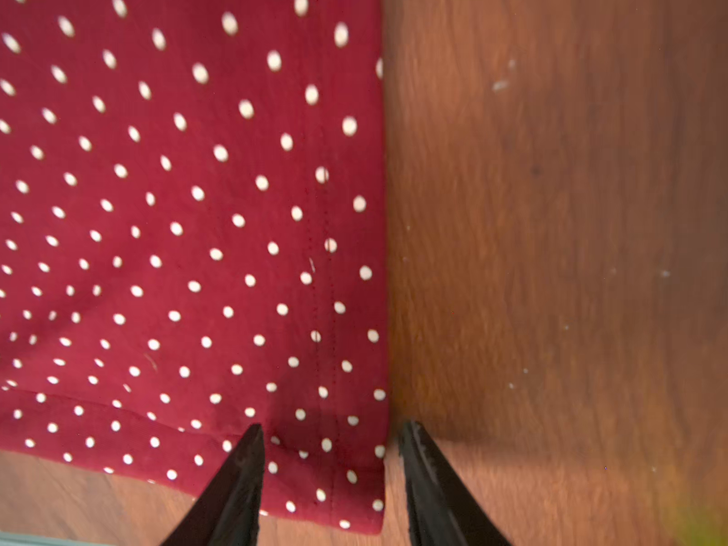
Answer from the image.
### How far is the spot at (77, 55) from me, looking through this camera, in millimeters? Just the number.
75

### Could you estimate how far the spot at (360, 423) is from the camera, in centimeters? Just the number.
9.8

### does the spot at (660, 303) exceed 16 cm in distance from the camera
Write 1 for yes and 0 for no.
0

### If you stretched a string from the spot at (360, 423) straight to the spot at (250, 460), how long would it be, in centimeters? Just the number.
3.5

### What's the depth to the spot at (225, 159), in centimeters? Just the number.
8.0

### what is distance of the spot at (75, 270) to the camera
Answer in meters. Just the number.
0.097

